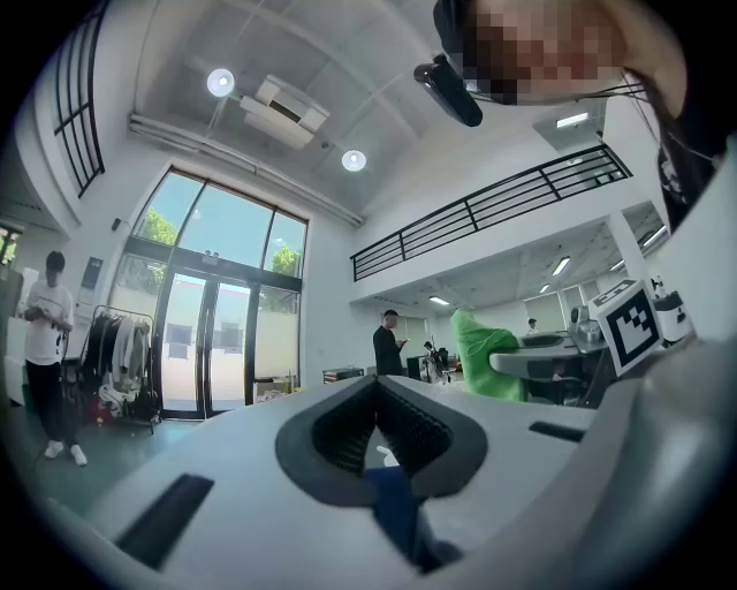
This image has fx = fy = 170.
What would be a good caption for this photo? A gripper's fisheye view of a lofty white room with people standing about and sunlight beyond the glass doors.
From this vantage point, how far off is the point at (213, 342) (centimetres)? approximately 210 cm
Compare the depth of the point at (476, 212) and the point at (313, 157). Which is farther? the point at (313, 157)
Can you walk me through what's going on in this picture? A fisheye camera looks out over a pale gripper with dark, textured jaws, with a person whose face is pixelated leaning in at the top right. Behind it, a person in a white top stands on the left near a rack of clothes, and another in dark clothing stands near the middle. On the right there's something draped in bright green and a black-and-white square marker.
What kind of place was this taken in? It's a bright, white-walled indoor space with a high ceiling, tall glass doors and a railed upper level, much like a workshop or open office.
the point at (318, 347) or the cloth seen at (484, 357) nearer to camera the cloth seen at (484, 357)
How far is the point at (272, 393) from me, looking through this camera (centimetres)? approximately 211 cm
